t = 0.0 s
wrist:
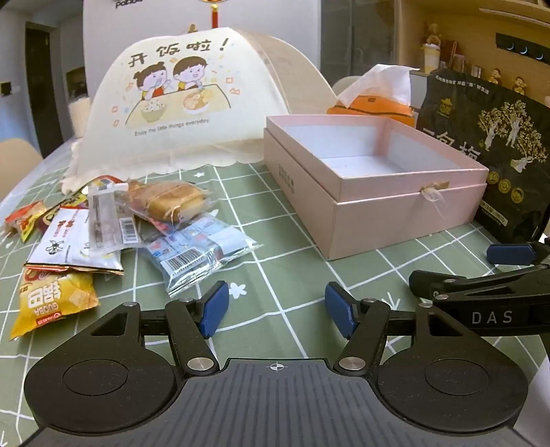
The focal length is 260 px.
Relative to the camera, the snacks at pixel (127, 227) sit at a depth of 19 centimetres.
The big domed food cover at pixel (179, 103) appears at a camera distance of 34 centimetres.
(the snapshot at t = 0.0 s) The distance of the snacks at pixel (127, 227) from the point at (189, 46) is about 34 centimetres.
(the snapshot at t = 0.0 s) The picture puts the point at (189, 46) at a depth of 34 centimetres.
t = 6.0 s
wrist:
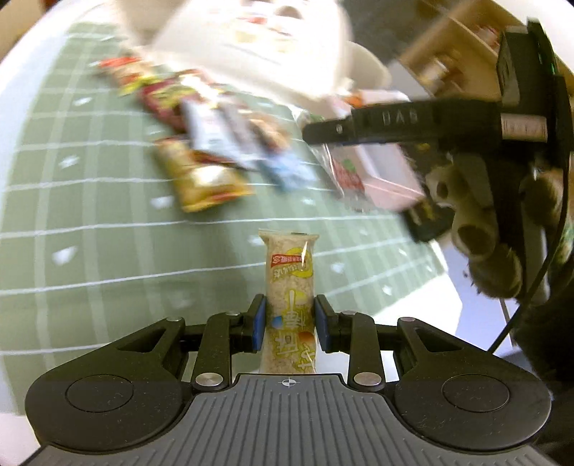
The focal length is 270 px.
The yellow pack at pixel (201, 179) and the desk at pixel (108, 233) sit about 10 centimetres from each other.
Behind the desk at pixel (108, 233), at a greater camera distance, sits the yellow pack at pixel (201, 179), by 5 centimetres.
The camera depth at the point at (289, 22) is 38 centimetres.
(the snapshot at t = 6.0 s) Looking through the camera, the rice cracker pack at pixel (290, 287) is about 14 centimetres away.
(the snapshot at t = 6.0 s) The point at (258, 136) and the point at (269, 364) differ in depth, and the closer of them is the point at (269, 364).
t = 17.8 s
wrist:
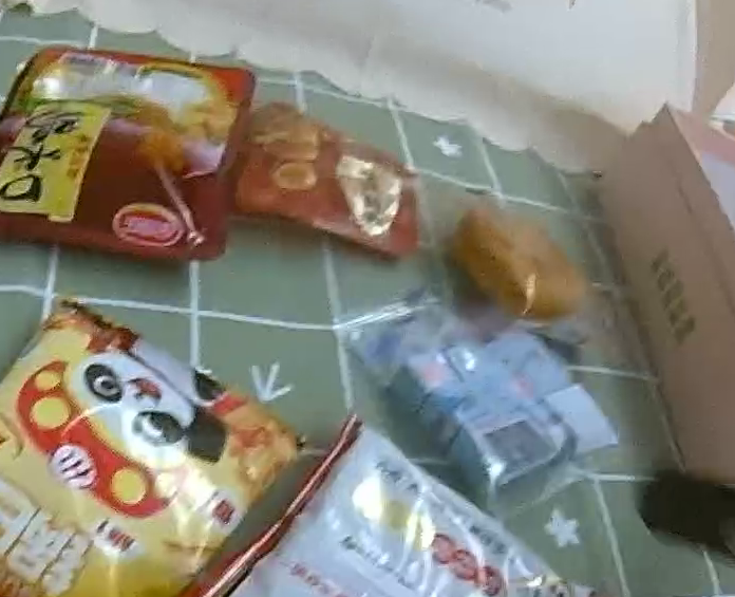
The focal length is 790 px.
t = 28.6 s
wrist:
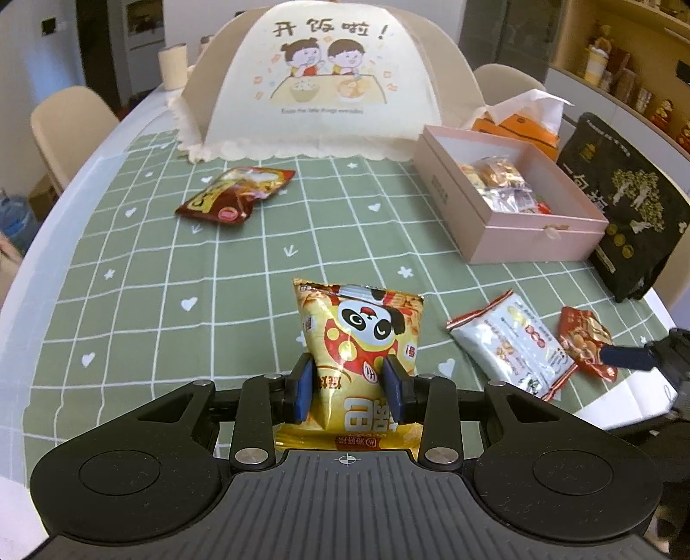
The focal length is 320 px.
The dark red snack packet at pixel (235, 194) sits 33 centimetres from the camera.
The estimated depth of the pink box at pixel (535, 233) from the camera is 29 centimetres.
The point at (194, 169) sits 39 centimetres from the camera.
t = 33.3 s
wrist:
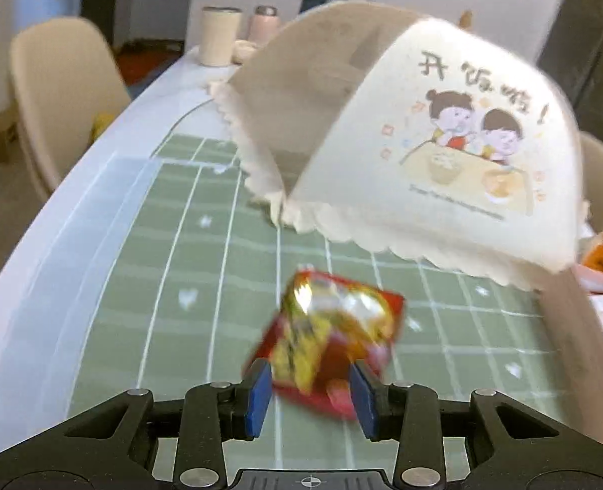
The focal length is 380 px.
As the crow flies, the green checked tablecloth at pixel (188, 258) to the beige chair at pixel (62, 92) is 72 centimetres.
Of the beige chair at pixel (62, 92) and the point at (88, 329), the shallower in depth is the point at (88, 329).
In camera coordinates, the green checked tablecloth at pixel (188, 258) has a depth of 32 centimetres.
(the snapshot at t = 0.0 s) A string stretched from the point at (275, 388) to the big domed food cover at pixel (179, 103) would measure 39 centimetres.
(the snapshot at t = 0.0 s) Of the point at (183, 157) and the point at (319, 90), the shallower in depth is the point at (183, 157).
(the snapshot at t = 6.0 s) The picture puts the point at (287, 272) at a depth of 14 centimetres.
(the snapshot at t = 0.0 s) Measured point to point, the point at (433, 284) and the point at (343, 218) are 8 centimetres apart.
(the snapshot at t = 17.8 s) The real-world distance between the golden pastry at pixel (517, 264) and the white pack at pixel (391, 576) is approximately 14 centimetres.
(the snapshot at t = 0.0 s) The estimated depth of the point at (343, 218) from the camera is 17 centimetres.
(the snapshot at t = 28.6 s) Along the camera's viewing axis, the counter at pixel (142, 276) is 27 centimetres out.
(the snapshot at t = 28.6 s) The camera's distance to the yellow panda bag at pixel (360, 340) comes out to 14 centimetres.
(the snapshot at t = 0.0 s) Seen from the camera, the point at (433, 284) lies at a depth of 14 centimetres.
